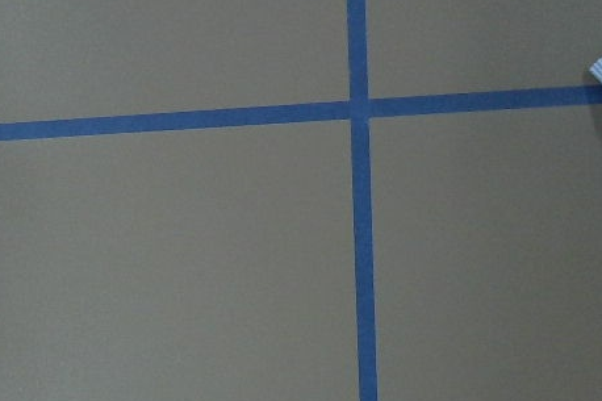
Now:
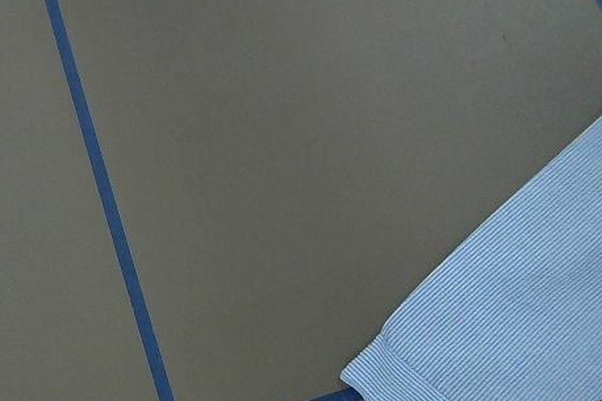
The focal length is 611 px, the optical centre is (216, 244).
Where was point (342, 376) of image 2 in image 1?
[594, 67]
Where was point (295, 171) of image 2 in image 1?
out of view
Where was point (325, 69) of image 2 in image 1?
out of view
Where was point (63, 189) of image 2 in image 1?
out of view
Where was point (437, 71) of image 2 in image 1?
out of view
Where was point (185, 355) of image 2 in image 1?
out of view
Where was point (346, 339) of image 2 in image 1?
out of view
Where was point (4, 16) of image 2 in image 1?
out of view
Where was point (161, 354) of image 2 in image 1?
out of view
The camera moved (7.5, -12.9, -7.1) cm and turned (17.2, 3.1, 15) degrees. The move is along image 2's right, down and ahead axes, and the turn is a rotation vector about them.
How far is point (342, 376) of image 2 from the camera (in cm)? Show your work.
Match in image 1: (594, 67)
Lens distortion: small
Corrected for the turn = (594, 67) rotated by (-17.2, -3.1, -15) degrees = (499, 177)
Parallax in y = 177 - 376 = -199 px
Pixels from centre = 177 - 244 = -67 px
Depth = (focal length * move down - pixels from centre * move ahead) / parallax = (611 * (-12.9) - (-67) * (-7.1)) / (-199) = (-7881.9 - 475.7) / (-199) = -8357.6 / (-199) = 42.0 cm
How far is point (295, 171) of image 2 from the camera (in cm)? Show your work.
Match in image 1: out of view, so can't triangulate
Depth by eye ≈ 45.2 cm
